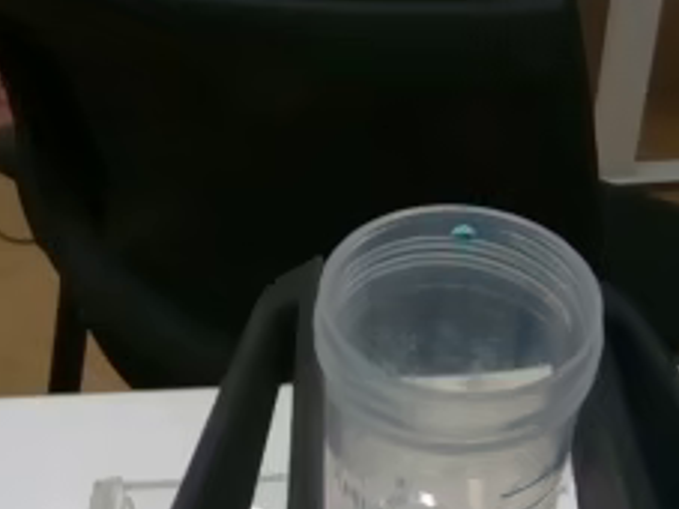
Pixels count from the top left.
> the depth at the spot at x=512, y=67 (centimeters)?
The depth is 35.2 centimeters.
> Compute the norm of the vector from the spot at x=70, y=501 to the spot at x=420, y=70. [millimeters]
~193 millimeters
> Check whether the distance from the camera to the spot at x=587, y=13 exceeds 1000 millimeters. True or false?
true
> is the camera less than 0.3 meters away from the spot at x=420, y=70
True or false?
false
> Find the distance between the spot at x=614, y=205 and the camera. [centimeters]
83.8 centimeters.
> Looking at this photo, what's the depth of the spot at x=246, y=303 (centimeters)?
I'd say 61.6 centimeters.
